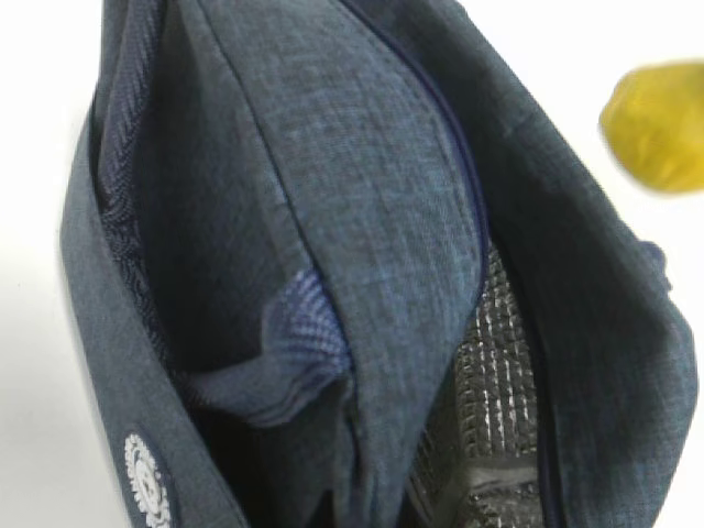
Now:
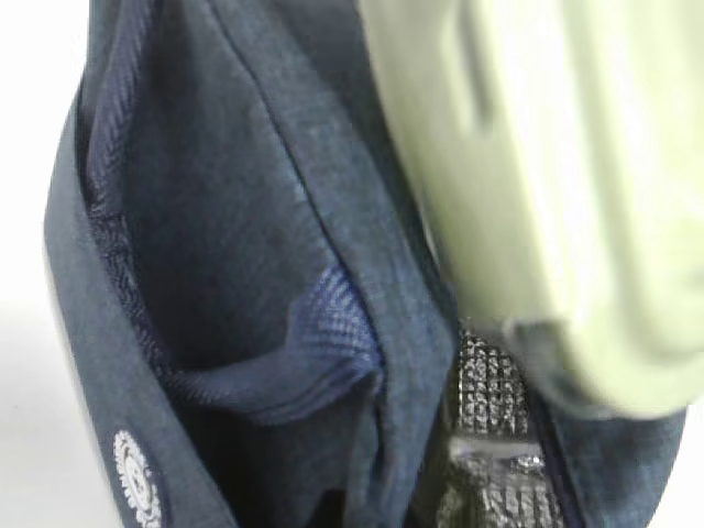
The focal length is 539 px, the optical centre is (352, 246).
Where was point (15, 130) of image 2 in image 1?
[31, 138]
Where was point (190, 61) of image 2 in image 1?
[191, 71]
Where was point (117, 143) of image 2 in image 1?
[125, 150]
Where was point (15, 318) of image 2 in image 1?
[28, 320]
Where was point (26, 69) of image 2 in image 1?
[43, 79]
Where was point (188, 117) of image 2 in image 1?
[190, 125]
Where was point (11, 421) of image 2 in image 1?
[21, 421]
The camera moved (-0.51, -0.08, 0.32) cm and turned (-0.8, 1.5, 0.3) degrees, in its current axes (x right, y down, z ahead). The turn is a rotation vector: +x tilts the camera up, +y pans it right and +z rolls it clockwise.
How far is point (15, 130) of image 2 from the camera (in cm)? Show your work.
In image 1: (31, 138)
Lens distortion: small
Corrected for the turn = (31, 138) rotated by (0.8, -1.5, -0.3) degrees = (10, 130)
Disparity in x = 10 - 15 = -5 px, too small to triangulate
Depth by eye ≈ 30.6 cm
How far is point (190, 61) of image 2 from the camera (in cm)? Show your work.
In image 1: (191, 71)
Lens distortion: small
Corrected for the turn = (191, 71) rotated by (0.8, -1.5, -0.3) degrees = (174, 62)
Disparity in x = 174 - 190 = -16 px
Pixels from centre = 174 - 352 = -178 px
Depth = (focal length * move right - pixels from centre * move ahead) / disparity = (539 * (-0.51) - (-178) * 0.32) / (-16) = (-274.89 - (-56.96)) / (-16) = -217.93 / (-16) = 13.6 cm
